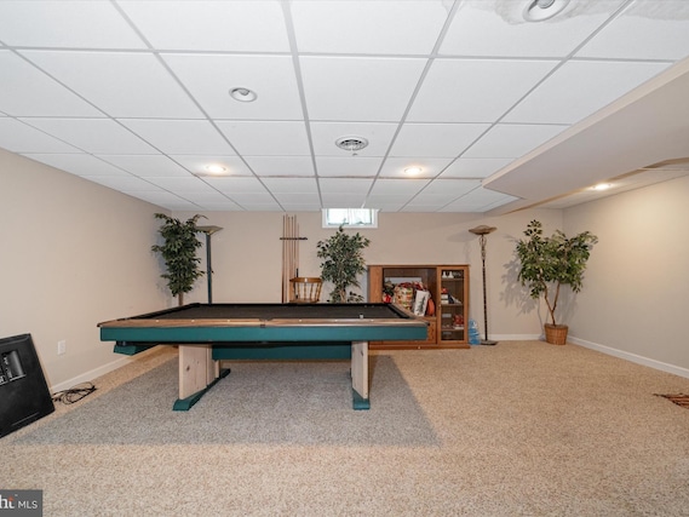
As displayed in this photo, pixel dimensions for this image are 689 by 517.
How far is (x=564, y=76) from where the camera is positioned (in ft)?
5.58

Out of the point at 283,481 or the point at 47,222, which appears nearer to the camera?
the point at 283,481

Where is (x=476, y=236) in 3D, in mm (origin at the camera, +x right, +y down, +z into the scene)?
(2362, -390, 5583)

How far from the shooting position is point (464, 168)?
3.22 meters

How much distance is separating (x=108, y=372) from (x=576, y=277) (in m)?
6.63

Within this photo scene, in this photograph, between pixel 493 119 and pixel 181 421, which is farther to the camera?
pixel 181 421

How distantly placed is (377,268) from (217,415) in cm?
319

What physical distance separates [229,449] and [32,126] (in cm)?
272

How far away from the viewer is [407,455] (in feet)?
6.90

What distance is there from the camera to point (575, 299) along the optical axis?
5089 mm

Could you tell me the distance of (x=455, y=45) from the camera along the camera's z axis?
1.46 meters

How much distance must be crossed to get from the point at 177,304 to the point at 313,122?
4.29m

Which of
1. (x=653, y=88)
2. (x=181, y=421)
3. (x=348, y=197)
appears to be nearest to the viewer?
(x=653, y=88)

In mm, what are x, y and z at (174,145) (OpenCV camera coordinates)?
(-1418, -943, 2632)

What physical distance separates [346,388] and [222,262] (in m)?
3.27

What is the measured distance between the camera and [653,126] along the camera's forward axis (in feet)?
6.79

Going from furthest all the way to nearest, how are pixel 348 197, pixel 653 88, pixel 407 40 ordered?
1. pixel 348 197
2. pixel 653 88
3. pixel 407 40

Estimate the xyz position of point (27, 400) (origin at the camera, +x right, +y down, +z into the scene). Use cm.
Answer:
(-264, 118, 262)

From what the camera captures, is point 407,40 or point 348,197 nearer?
point 407,40

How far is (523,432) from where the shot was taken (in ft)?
7.83

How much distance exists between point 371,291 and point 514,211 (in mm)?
2758

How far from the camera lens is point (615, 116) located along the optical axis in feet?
6.53

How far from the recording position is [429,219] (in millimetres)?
5592
